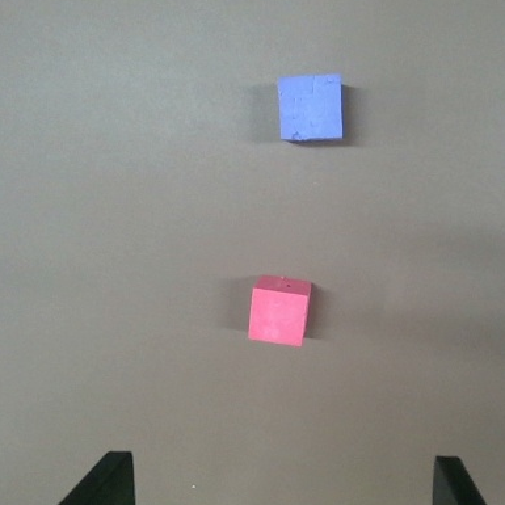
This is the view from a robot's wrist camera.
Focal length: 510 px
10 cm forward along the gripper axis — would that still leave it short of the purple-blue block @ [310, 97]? Yes
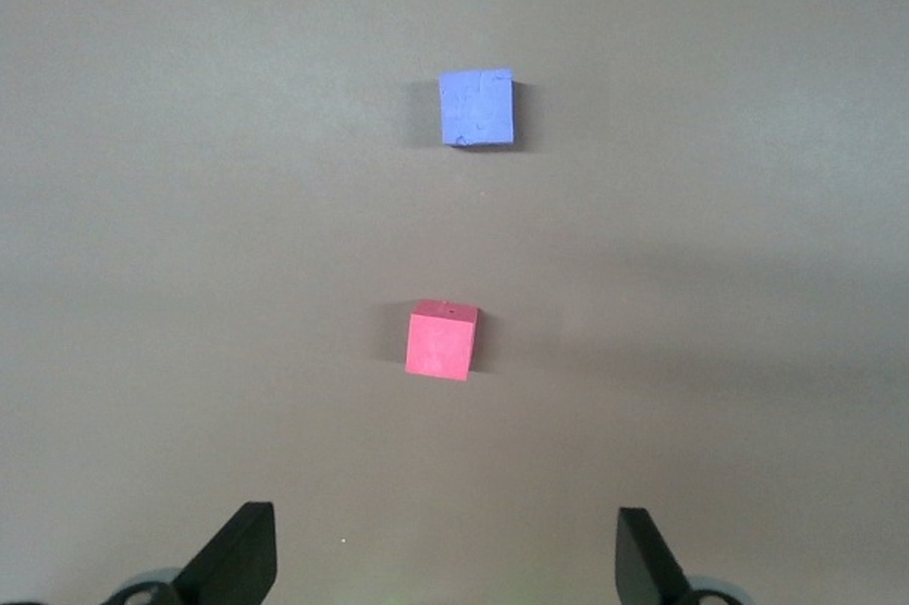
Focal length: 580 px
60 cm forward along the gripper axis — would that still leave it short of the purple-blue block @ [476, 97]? No
